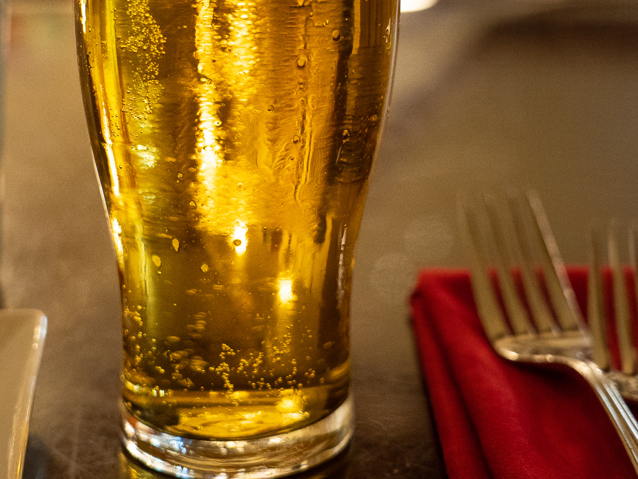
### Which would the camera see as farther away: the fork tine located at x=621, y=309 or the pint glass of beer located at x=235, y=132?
Probably the fork tine.

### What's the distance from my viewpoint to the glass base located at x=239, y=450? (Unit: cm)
The glass base located at x=239, y=450 sits about 44 centimeters away.

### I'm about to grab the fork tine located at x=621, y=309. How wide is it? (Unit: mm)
Close to 4 millimeters.

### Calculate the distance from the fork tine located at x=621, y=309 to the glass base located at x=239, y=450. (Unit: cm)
About 12 centimeters apart.

